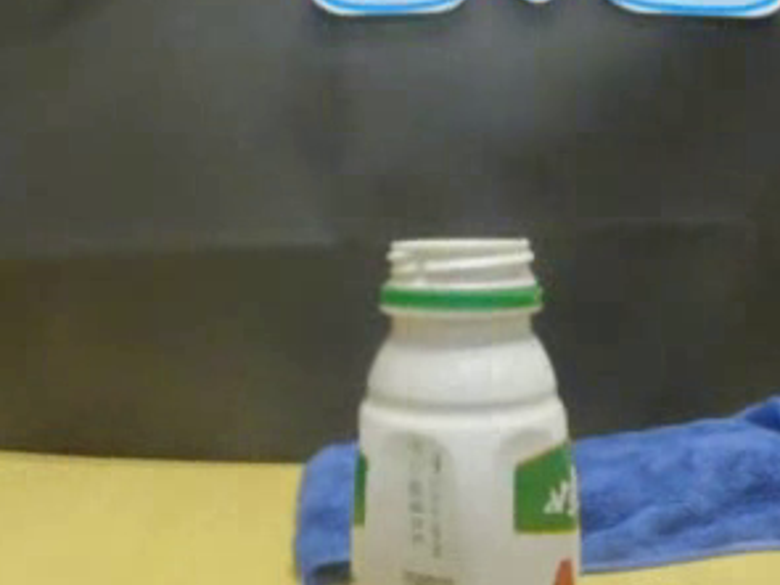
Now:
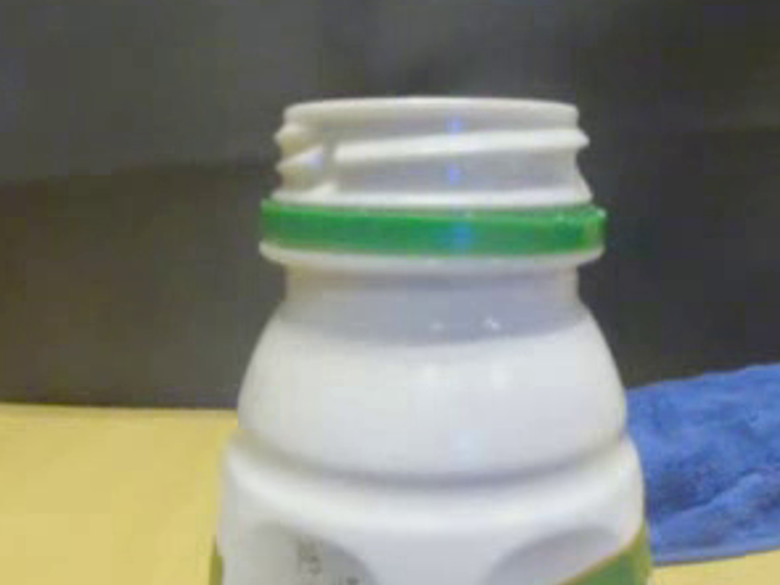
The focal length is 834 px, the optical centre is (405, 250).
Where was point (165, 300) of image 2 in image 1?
[163, 365]
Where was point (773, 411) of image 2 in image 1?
[669, 456]
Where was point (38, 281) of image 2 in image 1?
[50, 343]
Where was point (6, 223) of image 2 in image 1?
[24, 291]
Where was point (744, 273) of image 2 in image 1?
[656, 347]
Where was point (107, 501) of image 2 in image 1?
[114, 528]
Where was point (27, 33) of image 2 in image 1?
[50, 127]
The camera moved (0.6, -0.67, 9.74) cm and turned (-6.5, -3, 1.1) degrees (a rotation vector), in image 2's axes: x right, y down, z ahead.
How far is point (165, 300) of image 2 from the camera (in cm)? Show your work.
Same point in image 1: (163, 365)
Lens distortion: too large to triangulate
Depth ≈ 52.4 cm
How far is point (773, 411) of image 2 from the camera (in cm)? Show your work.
Same point in image 1: (669, 456)
Lens distortion: too large to triangulate
Depth ≈ 37.6 cm
